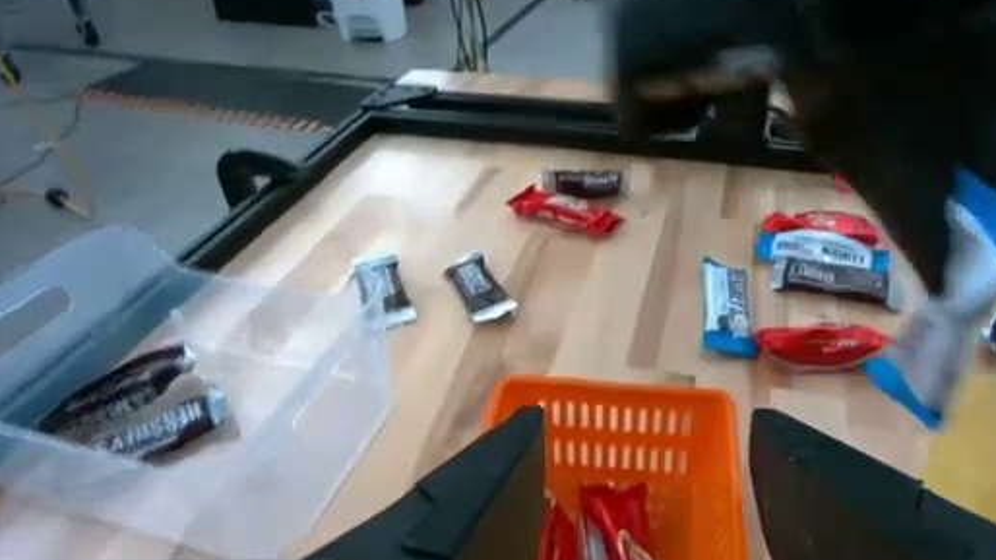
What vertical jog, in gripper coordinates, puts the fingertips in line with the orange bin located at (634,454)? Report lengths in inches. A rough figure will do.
Down by 4in.
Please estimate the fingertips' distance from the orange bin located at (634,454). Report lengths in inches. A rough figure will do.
8in.
